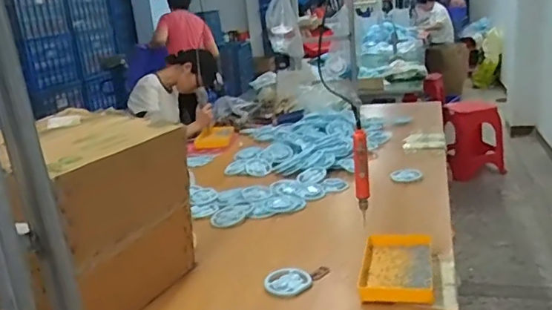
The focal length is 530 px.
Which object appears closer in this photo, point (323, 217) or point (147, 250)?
point (147, 250)

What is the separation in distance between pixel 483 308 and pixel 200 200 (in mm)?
1115

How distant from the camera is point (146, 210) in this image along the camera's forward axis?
3.414 feet

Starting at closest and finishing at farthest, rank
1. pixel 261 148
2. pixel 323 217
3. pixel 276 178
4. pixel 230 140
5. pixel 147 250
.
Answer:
pixel 147 250
pixel 323 217
pixel 276 178
pixel 261 148
pixel 230 140

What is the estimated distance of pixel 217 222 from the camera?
4.648 feet

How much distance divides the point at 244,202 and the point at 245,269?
284mm

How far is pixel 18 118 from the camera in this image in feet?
1.755

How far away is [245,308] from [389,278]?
0.294 metres

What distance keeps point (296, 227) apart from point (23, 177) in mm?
928

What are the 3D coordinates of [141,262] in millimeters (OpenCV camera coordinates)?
(-268, 215, 1048)

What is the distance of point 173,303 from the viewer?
1.075m

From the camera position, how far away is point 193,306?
1.046 meters

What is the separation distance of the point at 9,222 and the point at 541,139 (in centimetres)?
254.2

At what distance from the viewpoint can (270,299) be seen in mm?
1065

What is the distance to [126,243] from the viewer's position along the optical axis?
1.013 metres

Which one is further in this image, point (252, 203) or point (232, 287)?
point (252, 203)

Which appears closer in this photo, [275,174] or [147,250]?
[147,250]

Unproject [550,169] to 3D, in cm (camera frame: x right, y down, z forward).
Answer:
(126.4, 6.7, 243.0)

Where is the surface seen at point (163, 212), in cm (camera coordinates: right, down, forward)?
(-23.1, 11.8, 108.2)

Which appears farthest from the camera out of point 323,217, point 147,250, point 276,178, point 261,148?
point 261,148

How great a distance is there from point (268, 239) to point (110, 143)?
52.4 cm

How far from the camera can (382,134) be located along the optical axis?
5.807ft

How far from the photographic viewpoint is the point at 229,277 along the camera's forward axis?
1187 millimetres
